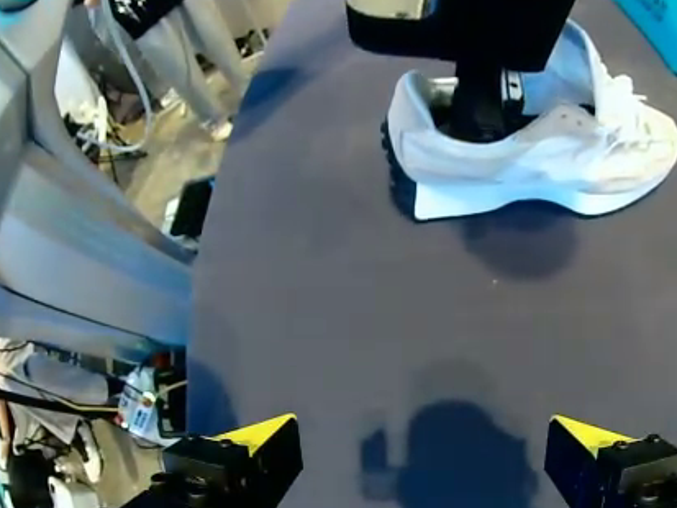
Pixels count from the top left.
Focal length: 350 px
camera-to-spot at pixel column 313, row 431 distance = 26.1 centimetres
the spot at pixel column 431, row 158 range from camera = 23.7 centimetres
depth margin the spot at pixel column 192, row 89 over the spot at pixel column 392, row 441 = 119.2 centimetres
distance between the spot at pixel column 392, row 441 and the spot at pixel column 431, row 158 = 21.7 centimetres
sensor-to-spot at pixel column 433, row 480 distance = 21.5 centimetres
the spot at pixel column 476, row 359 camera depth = 24.0 centimetres
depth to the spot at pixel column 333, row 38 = 47.4 centimetres
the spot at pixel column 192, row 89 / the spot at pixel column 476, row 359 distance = 169.9 centimetres
